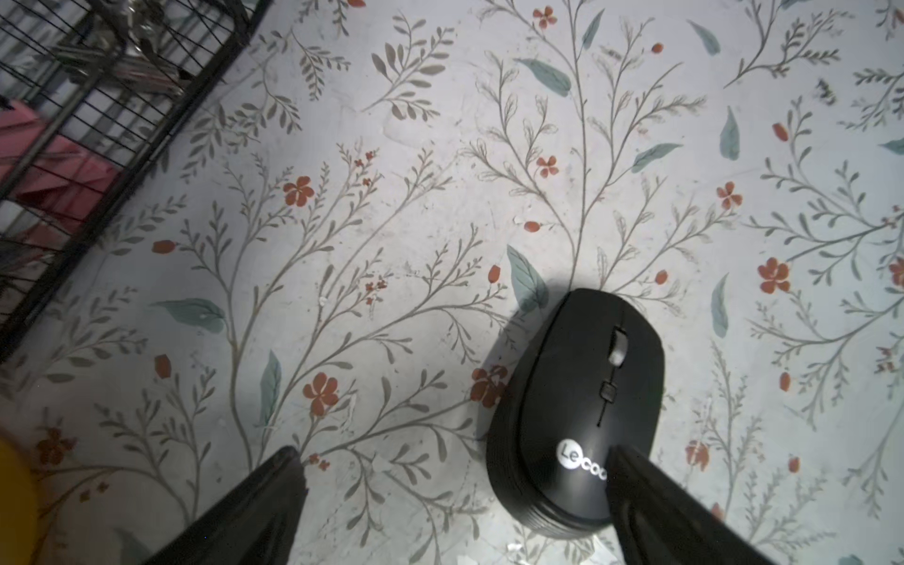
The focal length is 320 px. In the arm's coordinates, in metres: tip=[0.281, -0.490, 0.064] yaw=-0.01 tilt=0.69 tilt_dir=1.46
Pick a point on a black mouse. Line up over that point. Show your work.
Black mouse: at (582, 391)
Spot straight below the gripper: (442, 427)
Error right in the image ≈ 0.053 m
Error up in the image ≈ 0.017 m
Image right, in the arm's axes = (cos(yaw), sin(yaw)) = (cos(-0.01), sin(-0.01)) = (1.000, -0.010)
Image up, in the arm's axes = (-sin(yaw), cos(yaw)) = (0.010, 1.000)
Move = error right × image right + error up × image up = 0.053 × (1.000, -0.010) + 0.017 × (0.010, 1.000) = (0.053, 0.016) m
Goal = tip + move = (0.281, -0.490) + (0.053, 0.016) = (0.334, -0.474) m
Distance to move = √(0.053² + 0.016²) = 0.055 m
Lined up before the move (within 0.02 m)? 0.055 ≥ 0.02, so no
